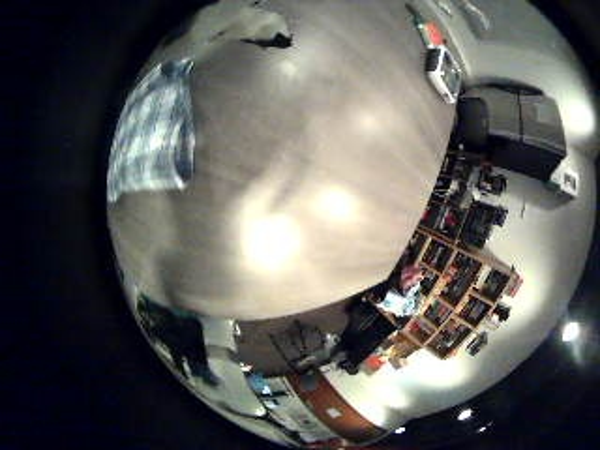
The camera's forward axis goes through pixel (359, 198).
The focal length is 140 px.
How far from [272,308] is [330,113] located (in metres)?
0.404

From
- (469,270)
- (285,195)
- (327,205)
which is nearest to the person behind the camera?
(285,195)

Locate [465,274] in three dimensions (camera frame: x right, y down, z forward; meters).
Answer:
(1.355, 0.979, 1.387)

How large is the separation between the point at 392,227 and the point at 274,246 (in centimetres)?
30.5

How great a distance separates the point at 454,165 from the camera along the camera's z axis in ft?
5.697

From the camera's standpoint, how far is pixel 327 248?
0.272 m

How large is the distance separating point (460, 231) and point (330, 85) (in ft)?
6.362

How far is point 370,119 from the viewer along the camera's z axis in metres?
0.243

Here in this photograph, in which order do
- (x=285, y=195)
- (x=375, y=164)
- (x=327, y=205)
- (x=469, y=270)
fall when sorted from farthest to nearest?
(x=469, y=270) → (x=375, y=164) → (x=327, y=205) → (x=285, y=195)

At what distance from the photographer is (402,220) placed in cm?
41.6

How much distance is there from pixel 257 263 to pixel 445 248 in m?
2.147

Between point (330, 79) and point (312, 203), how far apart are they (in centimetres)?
20.3

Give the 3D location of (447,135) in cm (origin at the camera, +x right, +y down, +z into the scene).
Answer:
(33.8, -24.2, 46.5)

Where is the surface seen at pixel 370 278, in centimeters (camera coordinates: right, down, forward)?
(3.3, 25.6, 41.3)

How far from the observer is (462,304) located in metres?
1.158

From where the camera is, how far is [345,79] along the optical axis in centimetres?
19.0

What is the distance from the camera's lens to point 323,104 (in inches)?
7.29

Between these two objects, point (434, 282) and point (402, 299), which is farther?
point (434, 282)

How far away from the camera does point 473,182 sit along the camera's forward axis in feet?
5.287

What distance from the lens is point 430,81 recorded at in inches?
12.59

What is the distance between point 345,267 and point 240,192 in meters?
0.276

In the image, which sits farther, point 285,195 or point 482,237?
point 482,237

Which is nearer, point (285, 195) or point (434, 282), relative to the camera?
point (285, 195)
